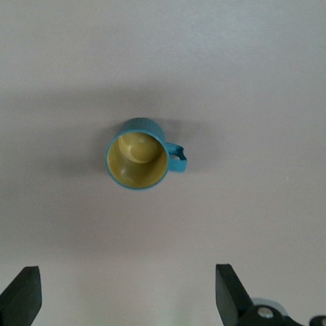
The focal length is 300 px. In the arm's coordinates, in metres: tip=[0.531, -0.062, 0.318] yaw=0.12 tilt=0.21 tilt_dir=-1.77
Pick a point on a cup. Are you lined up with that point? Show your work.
Cup: at (138, 153)
Spot straight below the gripper: (152, 136)
Gap right in the image ≈ -0.022 m
Gap up in the image ≈ -0.029 m
Image right, in the arm's axes = (cos(yaw), sin(yaw)) = (cos(0.12), sin(0.12)) = (0.993, 0.120)
Image up, in the arm's axes = (-sin(yaw), cos(yaw)) = (-0.120, 0.993)
Move = gap right × image right + gap up × image up = -0.022 × (0.993, 0.120) + (-0.029) × (-0.120, 0.993) = (-0.018, -0.031) m
Target = tip + move = (0.531, -0.062) + (-0.018, -0.031) = (0.513, -0.093) m
Distance to move = √((-0.018)² + (-0.031)²) = 0.036 m
Lined up (within 0.02 m)? 0.036 ≥ 0.02, so no
